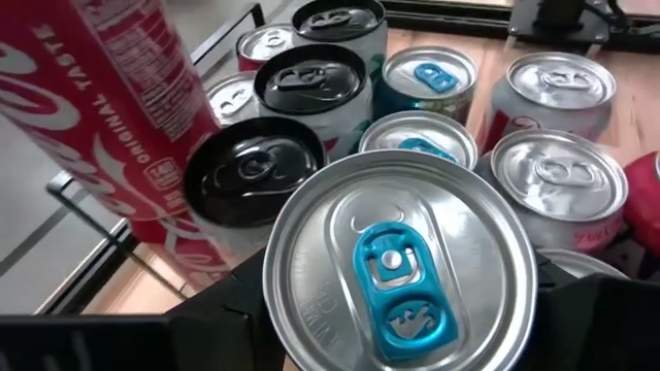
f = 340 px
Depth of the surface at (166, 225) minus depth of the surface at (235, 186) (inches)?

1.5 inches farther.

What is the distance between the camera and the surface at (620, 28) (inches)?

About 18.1 inches from the camera.

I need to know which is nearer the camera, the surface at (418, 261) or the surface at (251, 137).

The nearer one is the surface at (418, 261).

